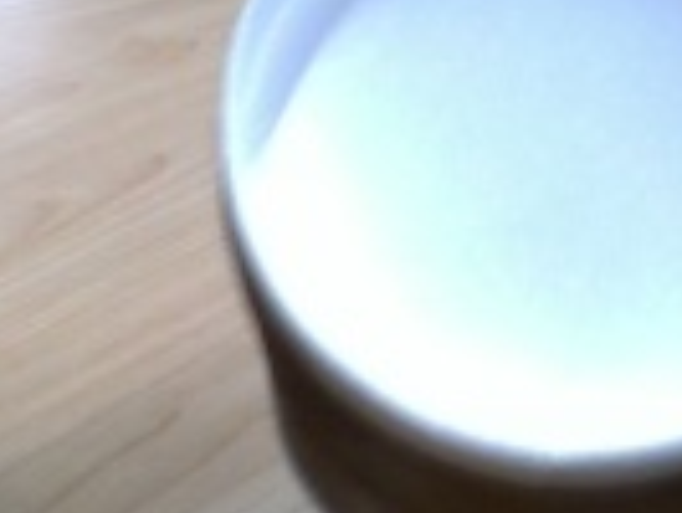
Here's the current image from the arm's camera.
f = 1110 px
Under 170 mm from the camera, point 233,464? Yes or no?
No.
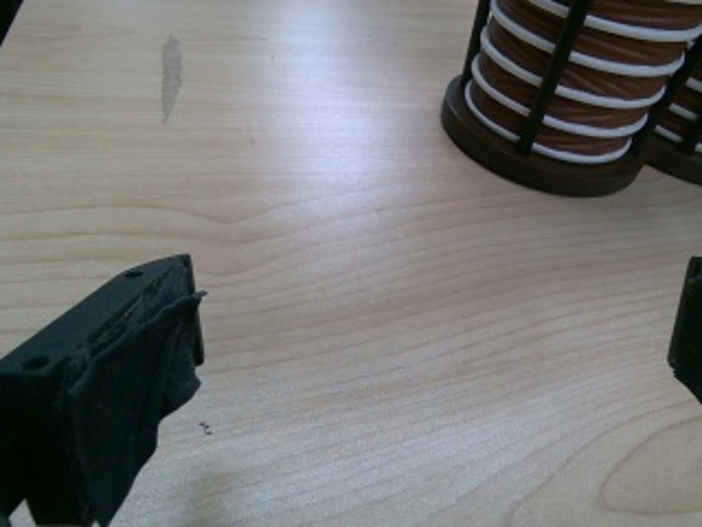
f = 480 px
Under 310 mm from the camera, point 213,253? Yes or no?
Yes.
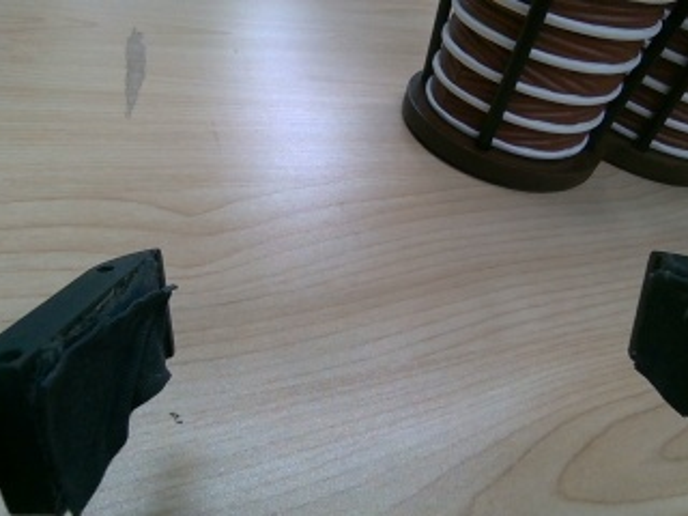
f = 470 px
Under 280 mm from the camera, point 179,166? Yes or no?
Yes.
